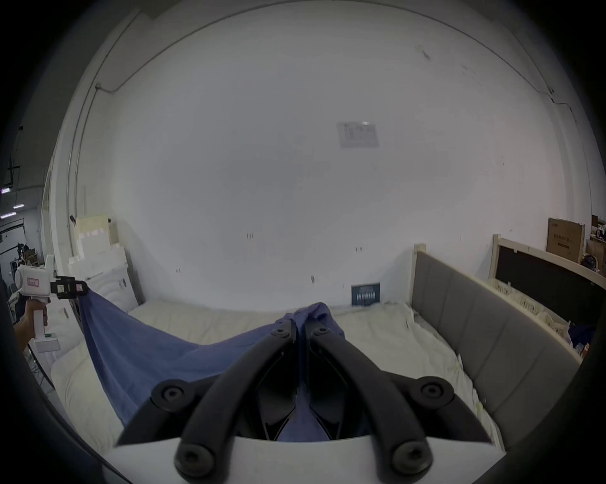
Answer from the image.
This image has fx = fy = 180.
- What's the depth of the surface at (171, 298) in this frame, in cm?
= 117.2
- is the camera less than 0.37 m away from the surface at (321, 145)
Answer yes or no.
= no
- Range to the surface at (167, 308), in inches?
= 40.6
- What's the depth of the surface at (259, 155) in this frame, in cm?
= 91.9
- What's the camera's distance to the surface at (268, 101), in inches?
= 33.2
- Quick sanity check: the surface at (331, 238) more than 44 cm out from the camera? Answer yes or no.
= yes
